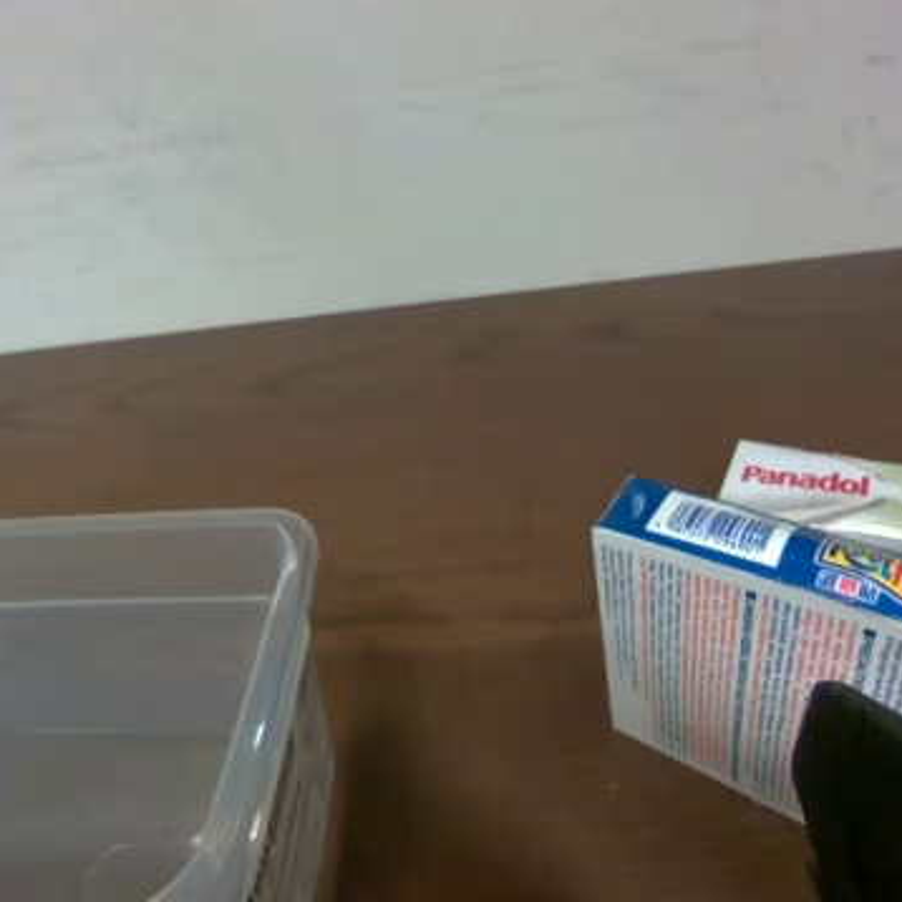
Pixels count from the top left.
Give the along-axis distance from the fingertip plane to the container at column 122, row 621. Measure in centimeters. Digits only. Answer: 15.7
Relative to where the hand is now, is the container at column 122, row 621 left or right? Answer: left
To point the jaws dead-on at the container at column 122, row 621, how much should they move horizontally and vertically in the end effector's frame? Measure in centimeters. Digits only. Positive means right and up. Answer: [-9.3, -10.0]
